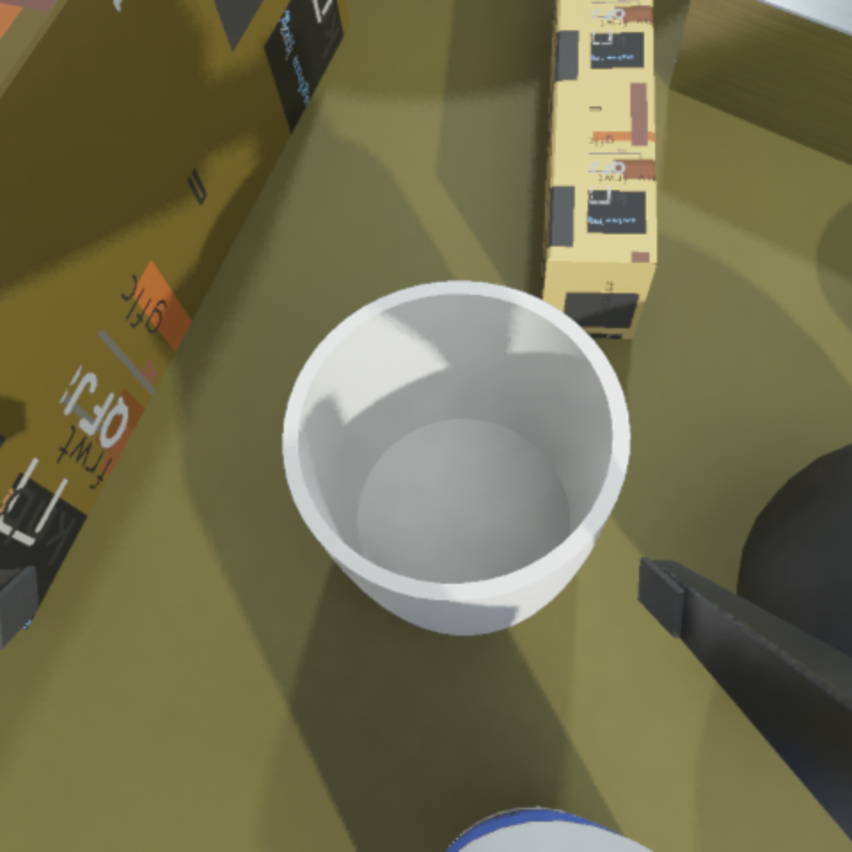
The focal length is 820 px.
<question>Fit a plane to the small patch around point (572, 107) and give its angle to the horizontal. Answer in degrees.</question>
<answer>0</answer>
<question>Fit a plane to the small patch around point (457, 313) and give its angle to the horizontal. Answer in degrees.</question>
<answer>90</answer>
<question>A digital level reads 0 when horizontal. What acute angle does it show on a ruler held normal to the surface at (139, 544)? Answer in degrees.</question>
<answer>90</answer>
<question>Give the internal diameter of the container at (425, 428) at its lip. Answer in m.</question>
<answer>0.057</answer>
